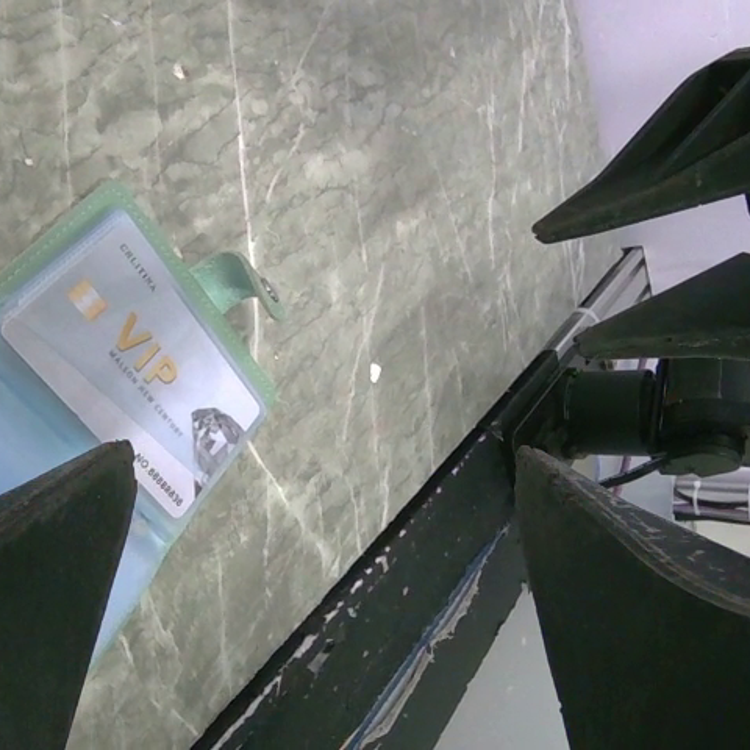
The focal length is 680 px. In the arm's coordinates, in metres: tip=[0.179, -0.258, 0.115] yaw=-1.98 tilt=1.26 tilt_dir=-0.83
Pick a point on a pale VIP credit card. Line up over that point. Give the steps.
Pale VIP credit card: pixel (105, 332)
Spot straight below the gripper: (73, 463)
Error right in the picture ≈ -0.001 m
Error up in the picture ≈ 0.040 m
Picture right, in the arm's axes = (cos(yaw), sin(yaw)) = (cos(-1.98), sin(-1.98)) = (-0.398, -0.917)
Picture up, in the arm's axes = (-sin(yaw), cos(yaw)) = (0.917, -0.398)
Move = error right * picture right + error up * picture up = -0.001 * (-0.398, -0.917) + 0.040 * (0.917, -0.398) = (0.037, -0.015) m
Goal = tip + move = (0.179, -0.258) + (0.037, -0.015) = (0.216, -0.273) m
Distance to move = sqrt(0.037^2 + (-0.015)^2) = 0.040 m
Lined up to begin with (within 0.02 m)? 0.040 >= 0.02, so no
